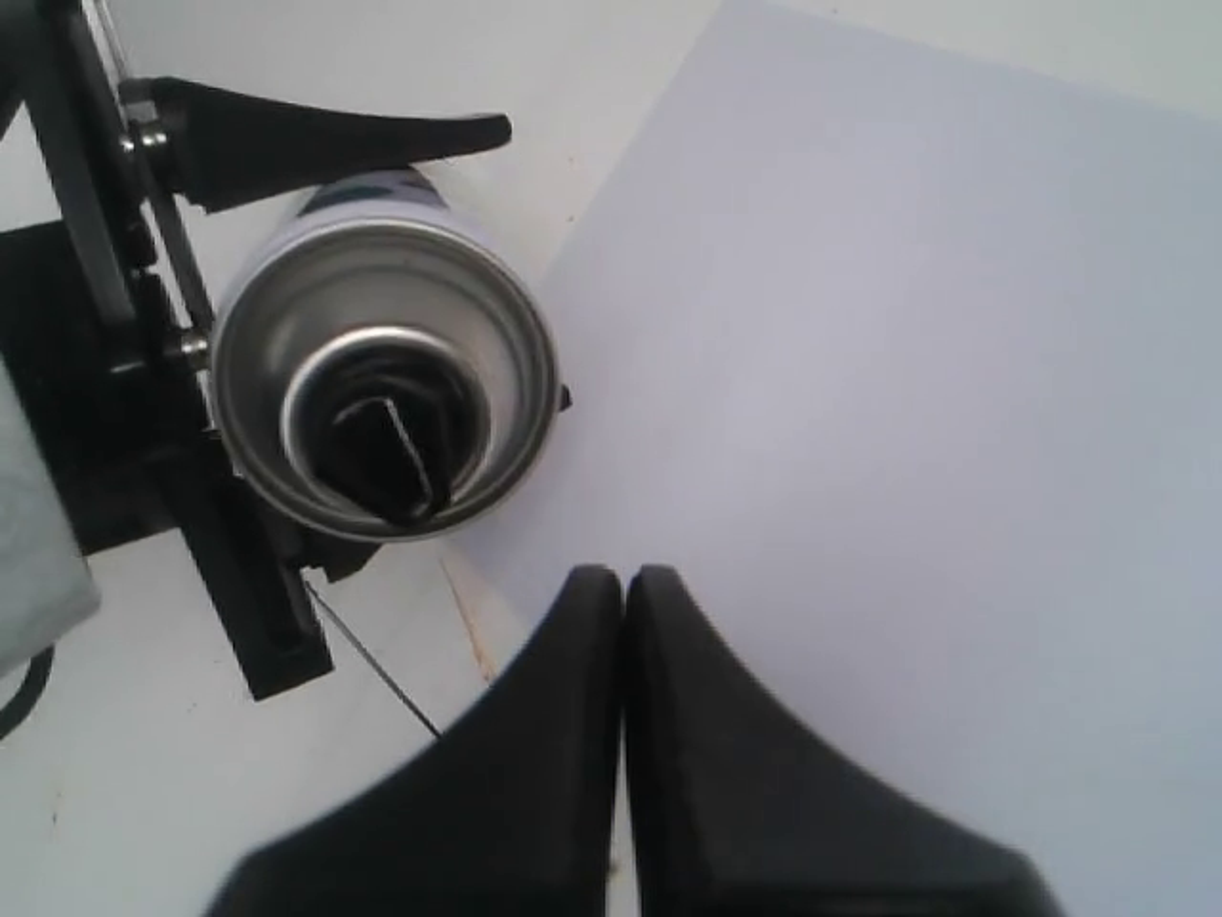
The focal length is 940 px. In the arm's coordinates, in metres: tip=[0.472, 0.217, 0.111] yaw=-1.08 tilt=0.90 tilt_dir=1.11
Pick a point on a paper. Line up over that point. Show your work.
Paper: pixel (884, 304)
Spot straight below the gripper: (931, 723)
Offset right in the image: about -0.002 m
Offset up in the image: about 0.109 m
Image right, in the arm's axes = (cos(yaw), sin(yaw)) = (cos(-1.08), sin(-1.08)) = (0.471, -0.882)
Image up, in the arm's axes = (-sin(yaw), cos(yaw)) = (0.882, 0.471)
Move = offset right * image right + offset up * image up = -0.002 * (0.471, -0.882) + 0.109 * (0.882, 0.471) = (0.095, 0.053) m
Target = tip + move = (0.472, 0.217) + (0.095, 0.053) = (0.567, 0.270) m
Distance to move = sqrt(0.095^2 + 0.053^2) = 0.109 m
Lined up to begin with (within 0.02 m)? 0.109 >= 0.02, so no
